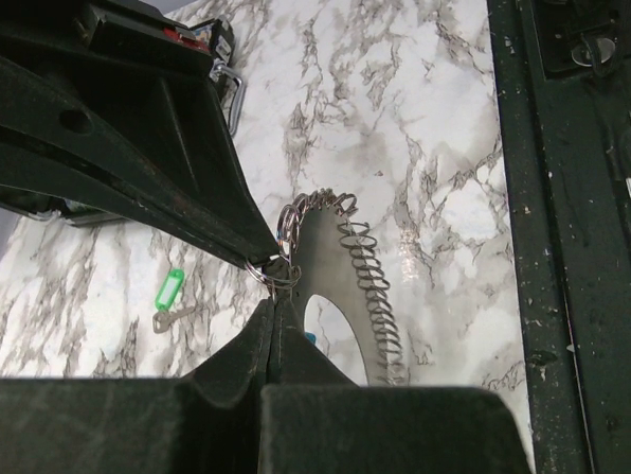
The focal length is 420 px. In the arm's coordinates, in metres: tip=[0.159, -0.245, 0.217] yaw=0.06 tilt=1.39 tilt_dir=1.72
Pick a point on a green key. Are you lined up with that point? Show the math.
Green key: at (170, 286)
Where the gripper would land if lowered straight down: (404, 399)
Gap right in the image ≈ -0.235 m
Gap up in the image ≈ 0.133 m
Image right, in the arm's axes = (cos(yaw), sin(yaw)) = (cos(0.06), sin(0.06)) = (0.998, 0.060)
Image up, in the arm's axes = (-sin(yaw), cos(yaw)) = (-0.060, 0.998)
Move = gap right × image right + gap up × image up = -0.235 × (0.998, 0.060) + 0.133 × (-0.060, 0.998) = (-0.243, 0.119) m
Goal = tip + move = (0.159, -0.245) + (-0.243, 0.119) = (-0.084, -0.126) m
Length of the move = √((-0.243)² + 0.119²) = 0.271 m
Lined up (within 0.02 m)? 0.271 ≥ 0.02, so no
